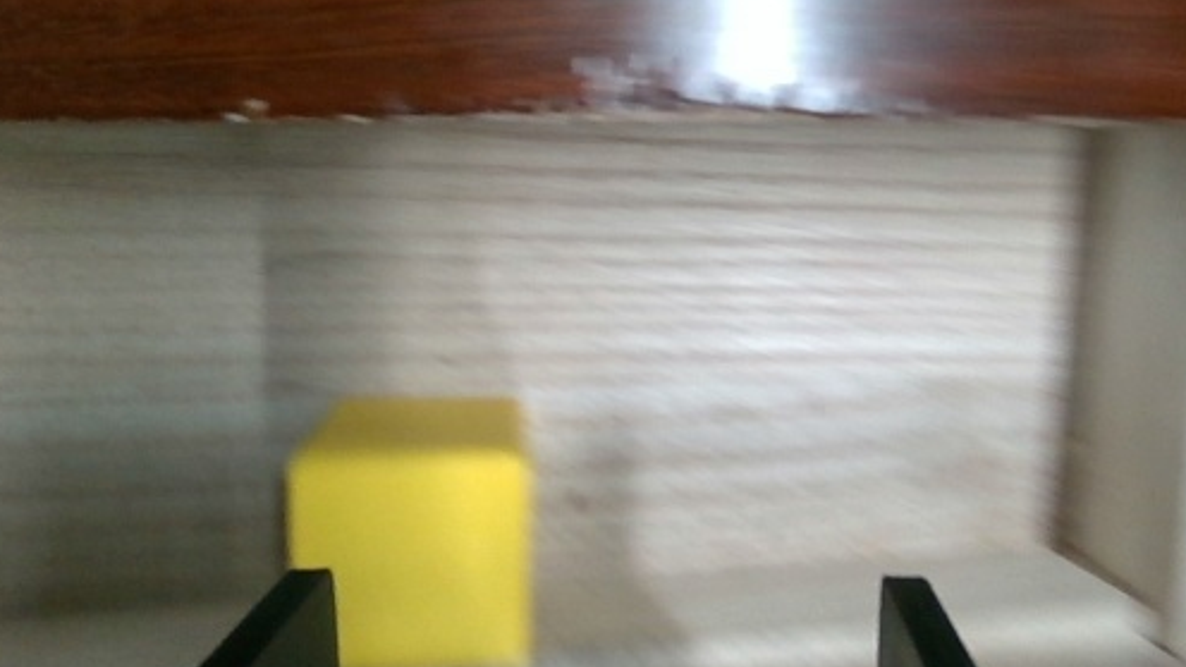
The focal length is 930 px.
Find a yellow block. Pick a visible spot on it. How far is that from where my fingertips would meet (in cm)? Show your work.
Where the fingertips would meet: pixel (617, 598), depth ≈ 16.4 cm
Yellow block: pixel (414, 486), depth ≈ 19.4 cm
Ahead = object depth − fingertip depth = 19.4 − 16.4 = 3.0 cm
Right of the fingertips ≈ -4.4 cm
Down from the fingertips ≈ -1.3 cm
Total distance = √(ahead² + right² + down²) = √(3.0² + (-4.4)² + (-1.3)²) = 5.5 cm
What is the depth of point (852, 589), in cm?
25.2
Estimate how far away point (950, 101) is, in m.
0.16
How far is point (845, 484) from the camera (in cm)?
26.2
